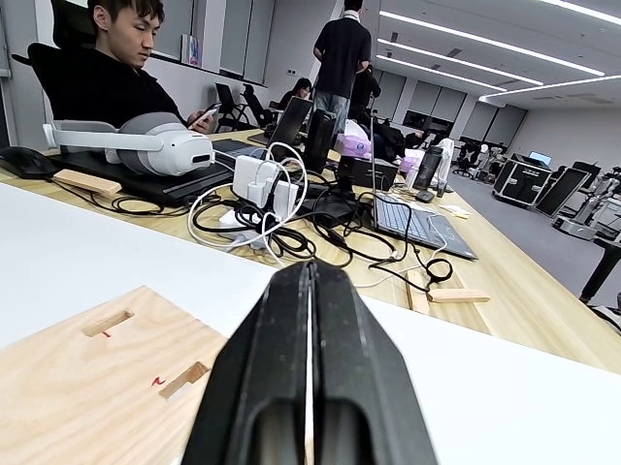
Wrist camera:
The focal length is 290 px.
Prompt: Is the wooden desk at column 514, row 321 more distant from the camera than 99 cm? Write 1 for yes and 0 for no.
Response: 0

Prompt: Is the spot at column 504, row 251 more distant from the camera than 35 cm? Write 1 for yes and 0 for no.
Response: 1

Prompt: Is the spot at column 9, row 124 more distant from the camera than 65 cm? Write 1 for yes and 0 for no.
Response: 1

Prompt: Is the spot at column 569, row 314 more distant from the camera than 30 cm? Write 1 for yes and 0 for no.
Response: 1

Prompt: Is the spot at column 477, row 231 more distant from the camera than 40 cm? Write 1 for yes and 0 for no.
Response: 1

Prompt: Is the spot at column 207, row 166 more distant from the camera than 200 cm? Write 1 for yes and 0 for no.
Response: 0

